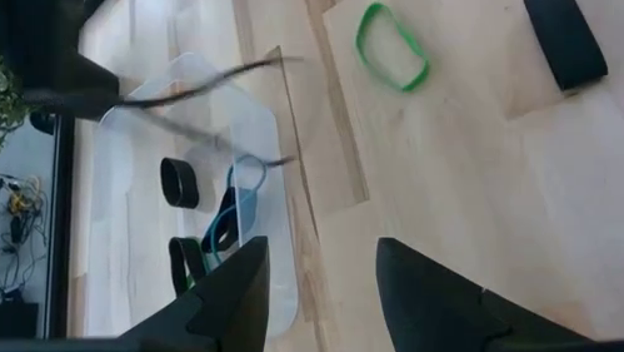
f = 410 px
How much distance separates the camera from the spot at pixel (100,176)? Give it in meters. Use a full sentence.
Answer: The camera is separated from the spot at pixel (100,176) by 0.475 meters.
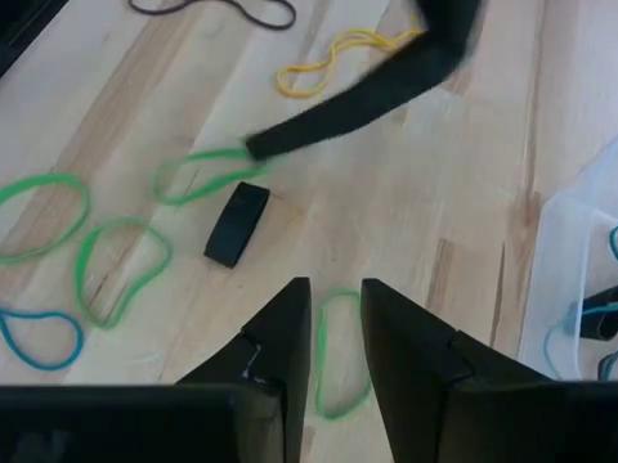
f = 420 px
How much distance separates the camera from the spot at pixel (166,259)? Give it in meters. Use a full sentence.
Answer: The camera is separated from the spot at pixel (166,259) by 0.249 meters.
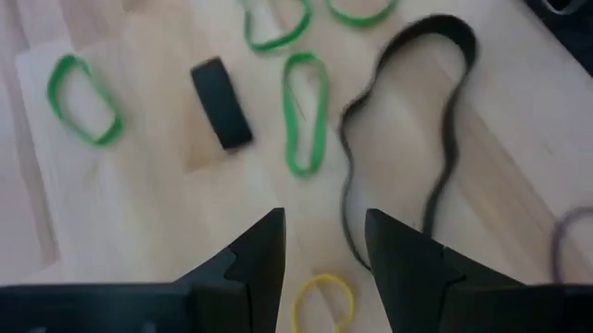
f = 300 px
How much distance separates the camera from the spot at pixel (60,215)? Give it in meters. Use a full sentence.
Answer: The camera is separated from the spot at pixel (60,215) by 0.181 meters.
